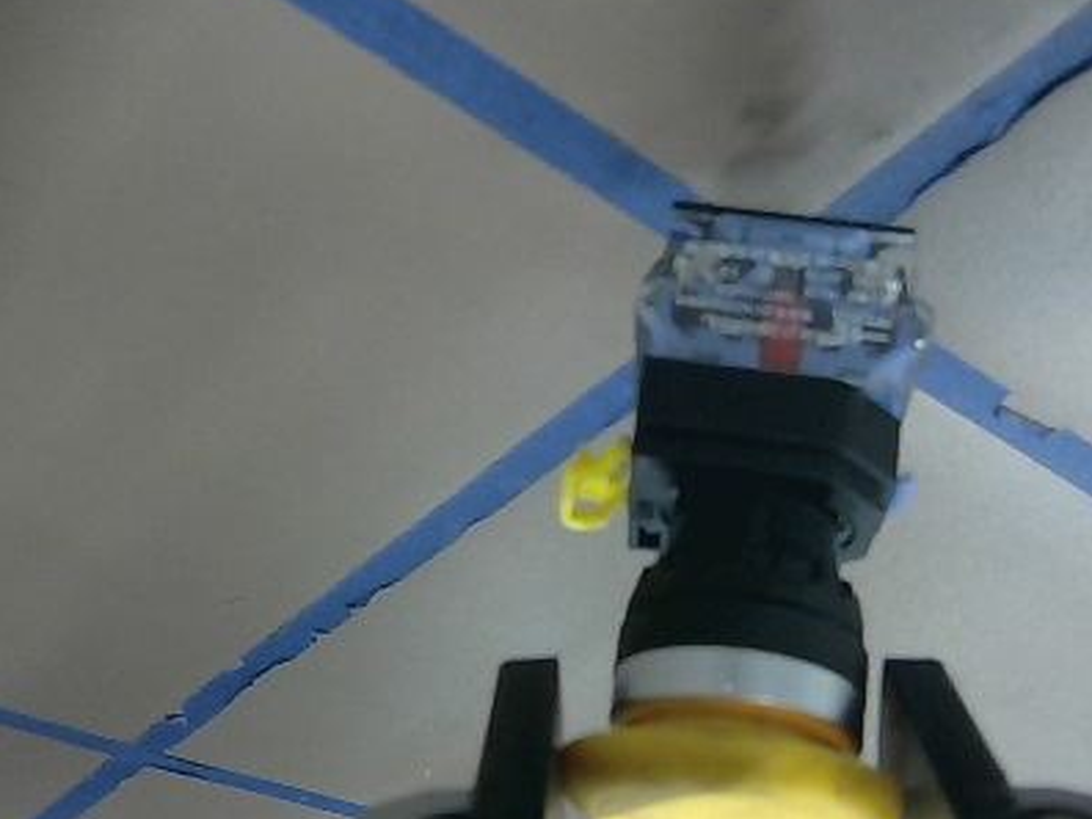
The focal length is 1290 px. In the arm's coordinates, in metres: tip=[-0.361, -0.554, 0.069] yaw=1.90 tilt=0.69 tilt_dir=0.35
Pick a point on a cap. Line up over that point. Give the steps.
Cap: at (723, 792)
Where the gripper would land: (724, 715)
Error right in the image ~ -0.002 m
Error up in the image ~ 0.019 m (measured parallel to the ground, though from here the point appears below the landing spot)
Image right, in the arm's axes = (cos(yaw), sin(yaw)) = (cos(1.90), sin(1.90)) = (-0.323, 0.946)
Image up, in the arm's axes = (-sin(yaw), cos(yaw)) = (-0.946, -0.323)
Move = error right * image right + error up * image up = -0.002 * (-0.323, 0.946) + 0.019 * (-0.946, -0.323) = (-0.017, -0.008) m
Target = tip + move = (-0.361, -0.554) + (-0.017, -0.008) = (-0.378, -0.562) m
Length of the move = sqrt((-0.017)**2 + (-0.008)**2) = 0.019 m
Already lined up (within 0.02 m)? 0.019 < 0.02, so yes
